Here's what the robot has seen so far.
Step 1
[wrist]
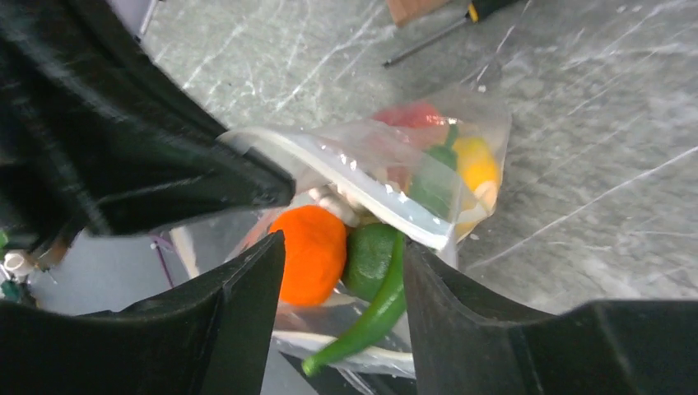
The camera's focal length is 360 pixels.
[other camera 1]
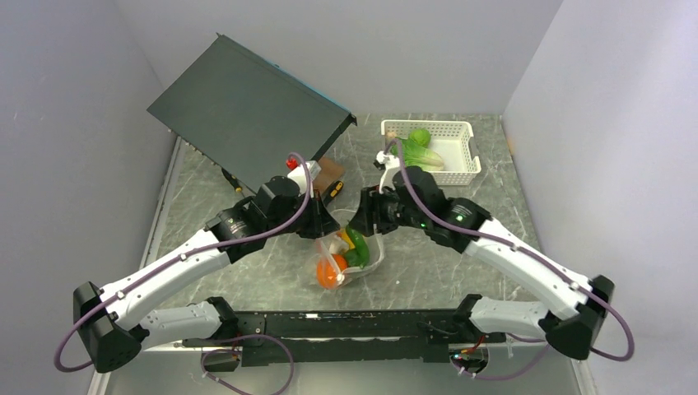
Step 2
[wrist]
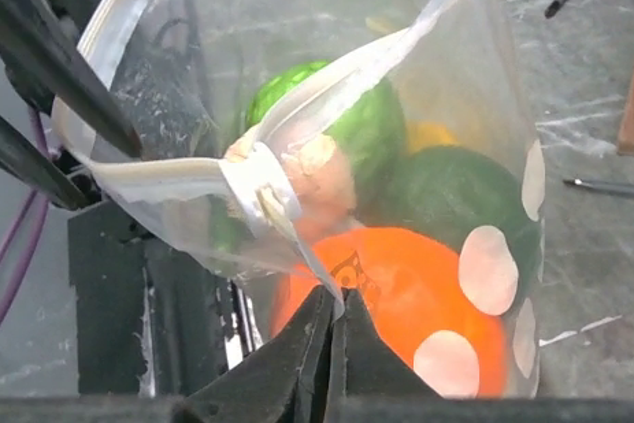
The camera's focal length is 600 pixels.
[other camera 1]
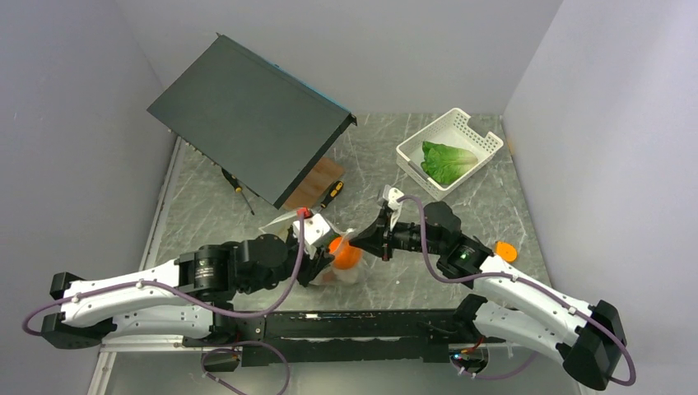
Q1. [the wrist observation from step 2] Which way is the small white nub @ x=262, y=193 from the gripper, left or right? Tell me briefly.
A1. Left, no doubt.

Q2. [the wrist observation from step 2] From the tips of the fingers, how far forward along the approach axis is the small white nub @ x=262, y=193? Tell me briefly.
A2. About 0.9 centimeters along the axis.

